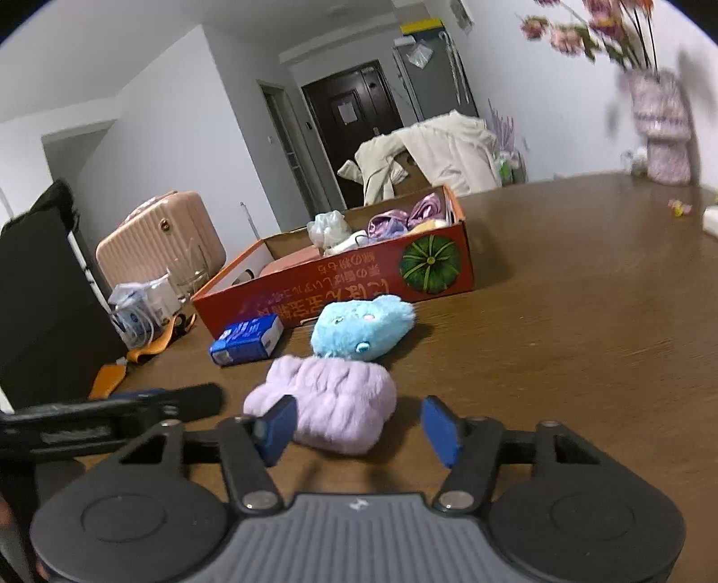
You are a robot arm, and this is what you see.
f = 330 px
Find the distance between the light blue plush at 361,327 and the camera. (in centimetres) 25 cm
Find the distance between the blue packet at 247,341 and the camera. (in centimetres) 33 cm
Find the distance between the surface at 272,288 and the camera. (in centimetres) 34 cm
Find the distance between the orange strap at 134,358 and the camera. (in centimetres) 46 cm
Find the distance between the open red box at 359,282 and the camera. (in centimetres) 32 cm
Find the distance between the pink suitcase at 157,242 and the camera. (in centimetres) 63 cm
